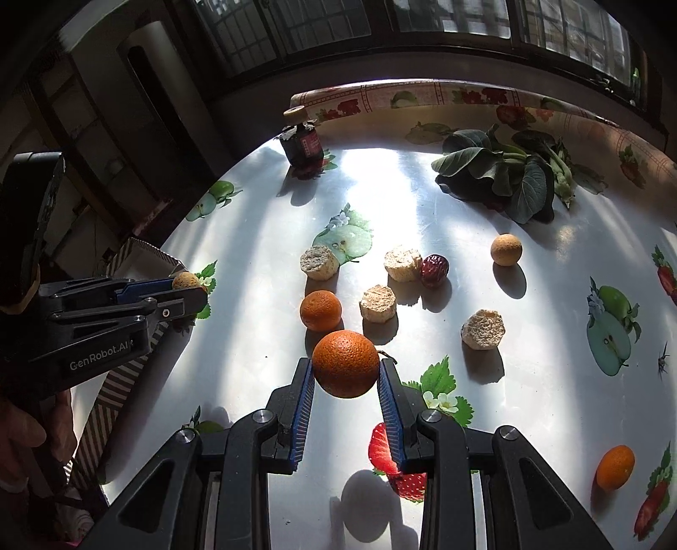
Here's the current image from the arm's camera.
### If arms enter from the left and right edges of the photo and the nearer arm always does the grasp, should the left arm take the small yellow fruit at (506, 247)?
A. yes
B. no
B.

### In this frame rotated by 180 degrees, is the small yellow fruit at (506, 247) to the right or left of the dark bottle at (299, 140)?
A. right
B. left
B.

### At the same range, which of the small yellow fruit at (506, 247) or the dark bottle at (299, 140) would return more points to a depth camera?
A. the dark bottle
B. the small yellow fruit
A.

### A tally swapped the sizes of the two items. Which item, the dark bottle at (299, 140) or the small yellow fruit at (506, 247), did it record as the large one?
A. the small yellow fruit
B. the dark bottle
A.

